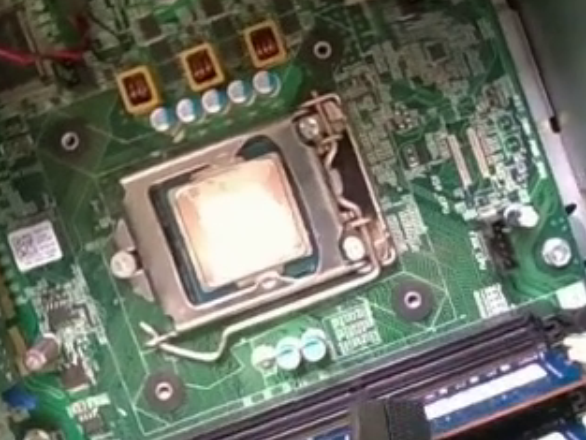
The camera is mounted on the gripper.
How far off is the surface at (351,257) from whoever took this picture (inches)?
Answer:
8.2 in
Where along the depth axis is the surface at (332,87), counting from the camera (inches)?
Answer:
8.2 in
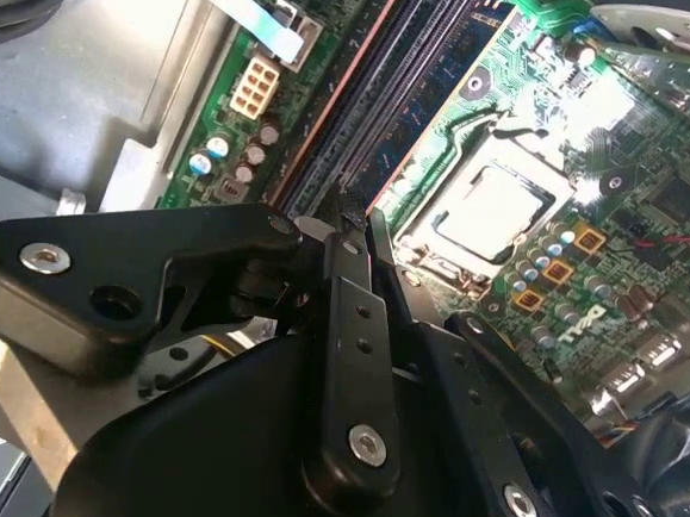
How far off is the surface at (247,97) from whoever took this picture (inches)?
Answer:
6.2 in
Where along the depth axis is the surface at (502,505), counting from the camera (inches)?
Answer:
2.5 in
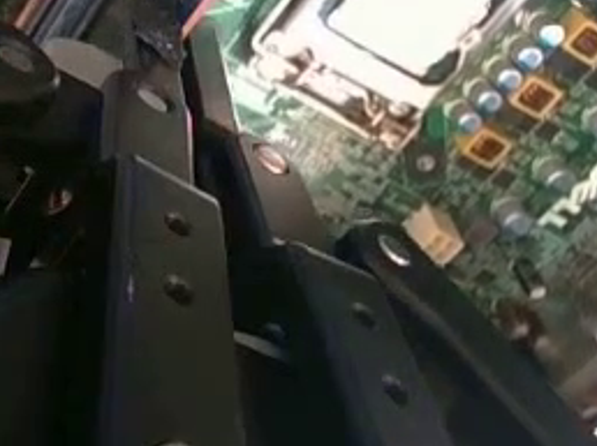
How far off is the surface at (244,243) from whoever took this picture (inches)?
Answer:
4.4 in
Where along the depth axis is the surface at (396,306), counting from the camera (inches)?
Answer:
4.5 in
